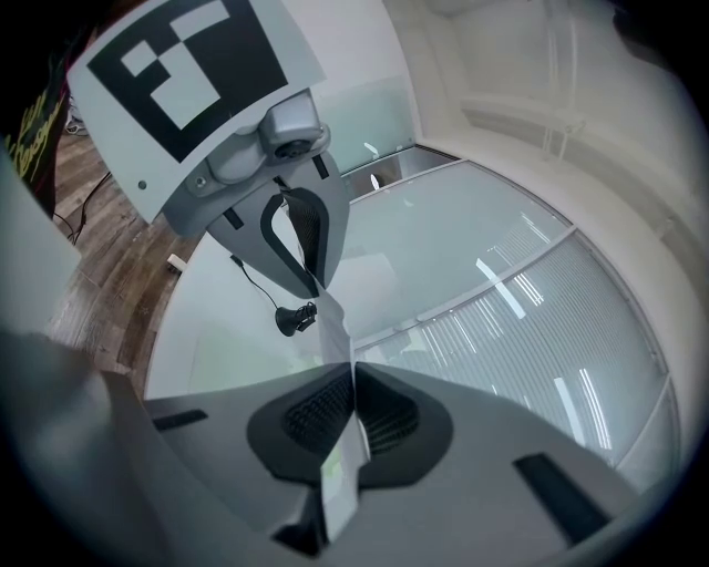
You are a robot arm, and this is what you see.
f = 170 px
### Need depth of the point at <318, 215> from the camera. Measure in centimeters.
11.8 centimeters.

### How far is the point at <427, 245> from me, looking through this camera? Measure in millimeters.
695 millimeters.

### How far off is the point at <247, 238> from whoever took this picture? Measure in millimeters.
93 millimeters.

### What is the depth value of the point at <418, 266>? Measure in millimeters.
659 millimeters.

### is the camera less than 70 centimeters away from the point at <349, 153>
No.

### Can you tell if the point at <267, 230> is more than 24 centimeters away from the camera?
No.

